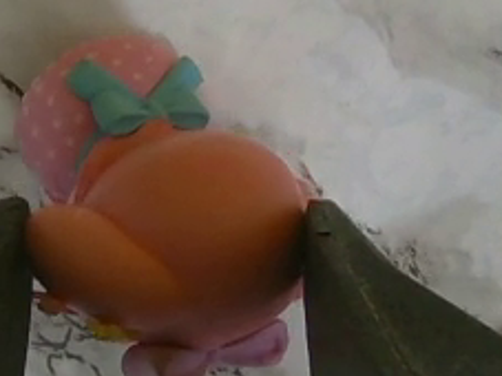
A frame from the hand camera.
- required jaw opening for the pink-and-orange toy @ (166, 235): 4.0 cm.
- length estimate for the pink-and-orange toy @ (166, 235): 6.7 cm.
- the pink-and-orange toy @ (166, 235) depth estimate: 13.0 cm.
